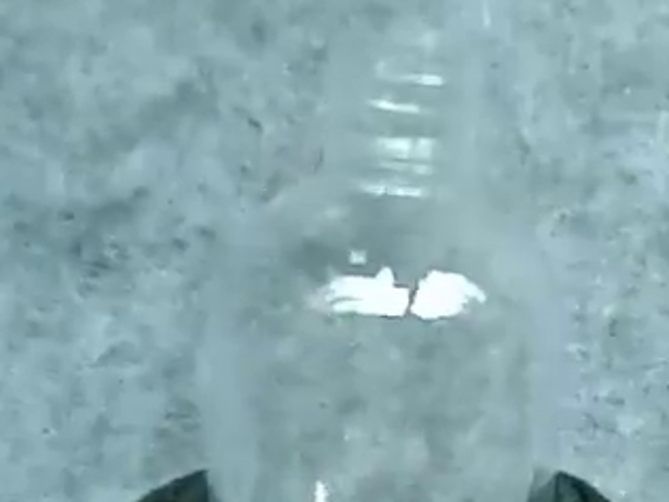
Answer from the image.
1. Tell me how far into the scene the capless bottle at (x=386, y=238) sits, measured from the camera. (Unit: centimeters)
12.3
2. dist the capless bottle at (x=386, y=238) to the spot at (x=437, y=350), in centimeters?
1.6
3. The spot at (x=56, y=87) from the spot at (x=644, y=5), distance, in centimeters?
7.6
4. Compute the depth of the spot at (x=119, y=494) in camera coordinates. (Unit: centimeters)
13.1
